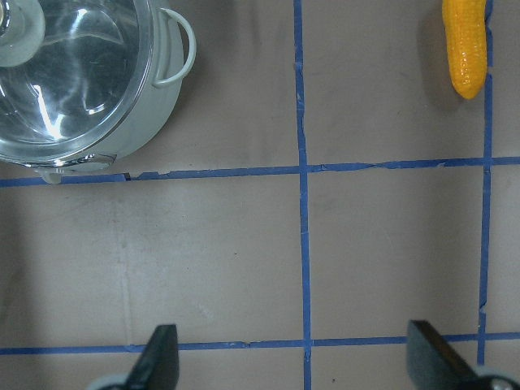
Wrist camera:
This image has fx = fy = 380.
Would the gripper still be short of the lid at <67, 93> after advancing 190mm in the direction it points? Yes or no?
Yes.
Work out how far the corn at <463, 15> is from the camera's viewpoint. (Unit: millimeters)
Around 428mm.
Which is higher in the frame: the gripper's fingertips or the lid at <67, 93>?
The lid at <67, 93>.
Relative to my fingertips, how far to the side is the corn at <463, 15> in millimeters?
218mm right.
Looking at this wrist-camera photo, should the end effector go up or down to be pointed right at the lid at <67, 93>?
Up.
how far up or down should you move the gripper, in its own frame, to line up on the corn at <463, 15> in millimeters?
238mm up.
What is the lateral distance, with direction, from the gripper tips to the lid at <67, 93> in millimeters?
223mm left.
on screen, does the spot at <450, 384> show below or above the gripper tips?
Below.
